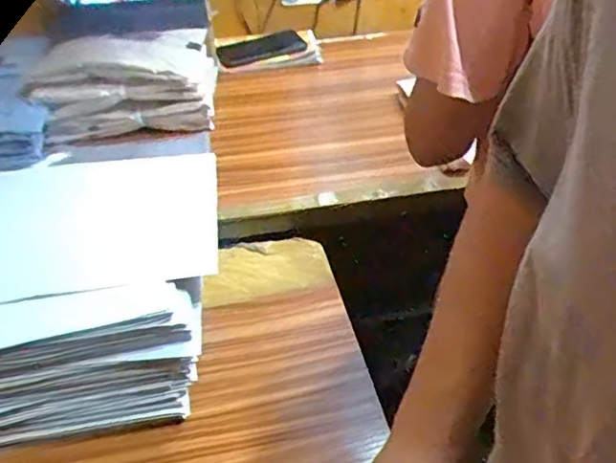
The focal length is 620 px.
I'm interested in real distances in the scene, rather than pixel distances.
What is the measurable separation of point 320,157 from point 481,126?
325 mm

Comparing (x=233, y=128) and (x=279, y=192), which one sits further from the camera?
(x=233, y=128)

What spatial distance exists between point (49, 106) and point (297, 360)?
55.7cm

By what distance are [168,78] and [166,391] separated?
0.54 metres

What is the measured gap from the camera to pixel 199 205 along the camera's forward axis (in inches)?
27.33

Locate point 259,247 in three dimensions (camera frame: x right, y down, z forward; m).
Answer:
(-0.056, 0.018, 0.719)

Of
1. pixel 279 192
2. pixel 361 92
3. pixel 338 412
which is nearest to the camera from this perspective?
pixel 338 412

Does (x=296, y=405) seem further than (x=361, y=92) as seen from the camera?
No

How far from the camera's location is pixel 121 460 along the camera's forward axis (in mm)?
504

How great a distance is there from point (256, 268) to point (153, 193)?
0.14 metres

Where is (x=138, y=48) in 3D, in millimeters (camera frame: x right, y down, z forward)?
(-251, -271, 914)

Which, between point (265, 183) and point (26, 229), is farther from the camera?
point (265, 183)

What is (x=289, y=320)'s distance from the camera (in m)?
0.63

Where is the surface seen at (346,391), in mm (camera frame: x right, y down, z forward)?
(35, 144, 555)

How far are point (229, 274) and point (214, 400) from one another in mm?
160

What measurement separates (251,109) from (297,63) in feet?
0.71

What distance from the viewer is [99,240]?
2.265 feet

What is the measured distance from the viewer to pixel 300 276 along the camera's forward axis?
0.68 meters

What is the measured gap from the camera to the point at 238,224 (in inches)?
30.47

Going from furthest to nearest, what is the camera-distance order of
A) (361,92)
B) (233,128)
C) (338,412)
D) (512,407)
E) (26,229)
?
(361,92) > (233,128) > (26,229) > (338,412) > (512,407)

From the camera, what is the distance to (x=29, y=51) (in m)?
1.07

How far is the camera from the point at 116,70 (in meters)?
0.89

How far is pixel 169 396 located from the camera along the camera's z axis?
51.4cm
